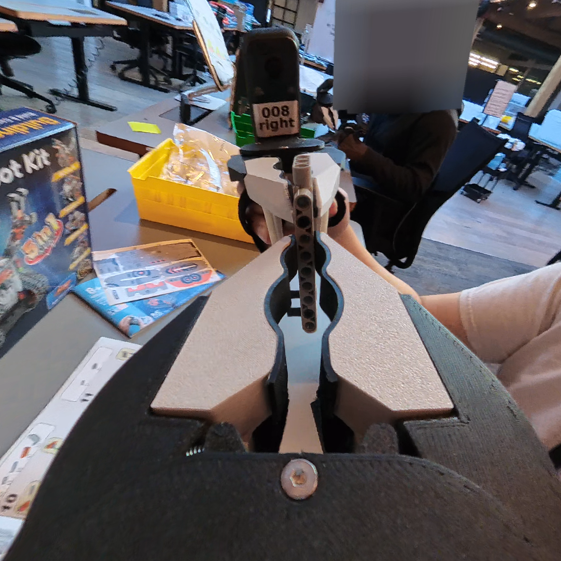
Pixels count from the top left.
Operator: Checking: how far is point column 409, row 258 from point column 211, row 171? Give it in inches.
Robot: Just about 40.0 inches.
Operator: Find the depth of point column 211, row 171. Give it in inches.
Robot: Roughly 26.0 inches.
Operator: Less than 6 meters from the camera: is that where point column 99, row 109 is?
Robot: yes
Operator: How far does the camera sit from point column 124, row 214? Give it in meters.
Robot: It's 0.637 meters away.
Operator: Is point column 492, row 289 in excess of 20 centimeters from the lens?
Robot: yes
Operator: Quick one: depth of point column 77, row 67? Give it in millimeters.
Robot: Point column 77, row 67 sits about 2734 millimeters away.
